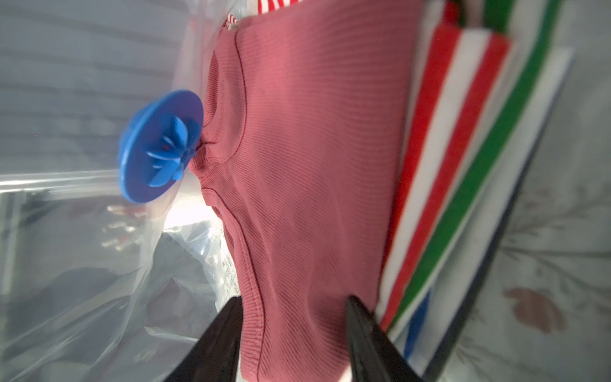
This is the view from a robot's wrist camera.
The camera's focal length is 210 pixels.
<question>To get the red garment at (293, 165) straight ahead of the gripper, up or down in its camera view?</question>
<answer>Up.</answer>
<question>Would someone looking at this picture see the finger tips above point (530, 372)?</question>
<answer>Yes.</answer>
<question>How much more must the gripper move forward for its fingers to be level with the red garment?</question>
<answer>4.0 cm.</answer>
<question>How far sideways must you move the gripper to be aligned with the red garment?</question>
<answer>0.2 cm to the left.</answer>
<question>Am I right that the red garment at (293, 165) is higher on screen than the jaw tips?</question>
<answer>Yes.</answer>
